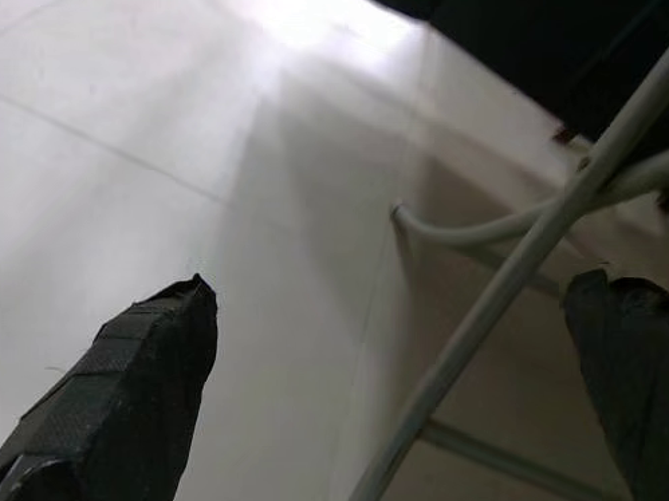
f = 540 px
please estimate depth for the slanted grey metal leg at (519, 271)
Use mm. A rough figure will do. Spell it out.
three hundred sixty-nine millimetres
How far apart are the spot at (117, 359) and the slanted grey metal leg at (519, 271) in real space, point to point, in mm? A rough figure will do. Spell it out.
three hundred thirty-four millimetres
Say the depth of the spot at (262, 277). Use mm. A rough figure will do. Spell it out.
six hundred forty-three millimetres
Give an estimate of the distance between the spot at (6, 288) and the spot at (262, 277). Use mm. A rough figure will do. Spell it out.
two hundred fifty-seven millimetres
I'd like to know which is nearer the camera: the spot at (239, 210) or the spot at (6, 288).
the spot at (6, 288)
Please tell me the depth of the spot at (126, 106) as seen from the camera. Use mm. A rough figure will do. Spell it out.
seven hundred ten millimetres
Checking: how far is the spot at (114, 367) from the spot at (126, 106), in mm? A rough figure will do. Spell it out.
seven hundred twelve millimetres
